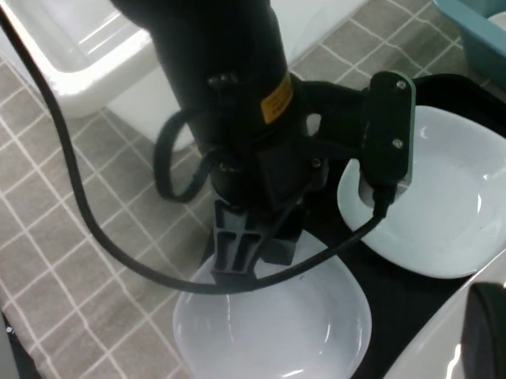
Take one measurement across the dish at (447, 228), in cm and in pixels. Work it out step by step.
Physical size ~ 12.0 cm
Opposite edges: (423, 274), (483, 126)
Apparent size = sqrt((483 - 423)**2 + (274 - 126)**2) = 160 px
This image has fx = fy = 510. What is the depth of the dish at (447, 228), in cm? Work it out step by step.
Depth = focal length * physical size / apparent size = 510 * 12.0 / 160 = 38.2 cm
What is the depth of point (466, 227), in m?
0.37
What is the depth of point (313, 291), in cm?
37.8
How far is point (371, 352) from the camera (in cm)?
35.5
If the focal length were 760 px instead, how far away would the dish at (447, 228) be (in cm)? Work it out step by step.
Depth = focal length * physical size / apparent size = 760 * 12.0 / 160 = 57.0 cm
